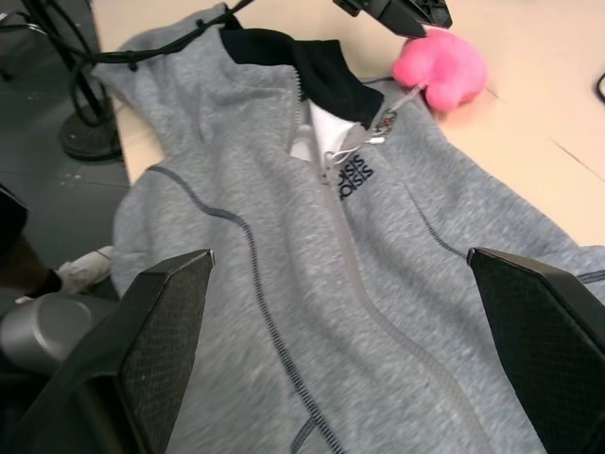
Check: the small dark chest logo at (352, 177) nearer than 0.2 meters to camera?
no
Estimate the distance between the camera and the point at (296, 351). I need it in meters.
0.219 meters
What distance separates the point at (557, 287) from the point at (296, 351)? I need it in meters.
0.170 meters
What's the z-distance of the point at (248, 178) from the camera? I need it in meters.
0.289 meters
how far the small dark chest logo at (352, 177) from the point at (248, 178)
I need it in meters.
0.084 meters
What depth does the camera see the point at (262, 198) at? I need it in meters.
0.282 meters
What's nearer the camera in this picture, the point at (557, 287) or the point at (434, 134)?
the point at (557, 287)
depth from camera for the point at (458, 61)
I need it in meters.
0.340 meters
